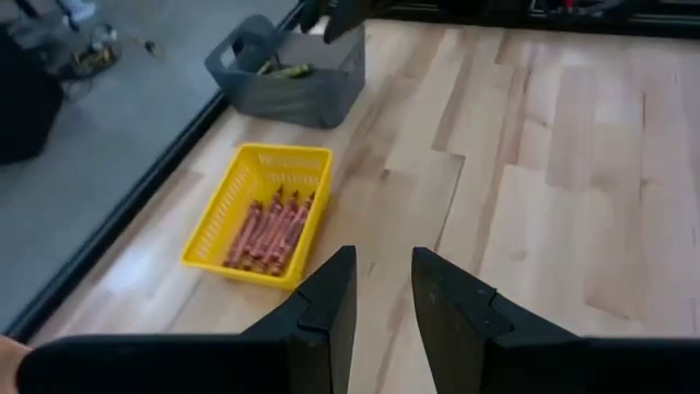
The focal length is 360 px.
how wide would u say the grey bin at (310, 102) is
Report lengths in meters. 0.218 meters.
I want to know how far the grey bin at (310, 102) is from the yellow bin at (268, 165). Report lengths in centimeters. 9.8 centimeters.
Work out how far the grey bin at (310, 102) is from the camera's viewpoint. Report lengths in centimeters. 44.2 centimeters.
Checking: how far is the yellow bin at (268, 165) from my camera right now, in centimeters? 41.3 centimeters.
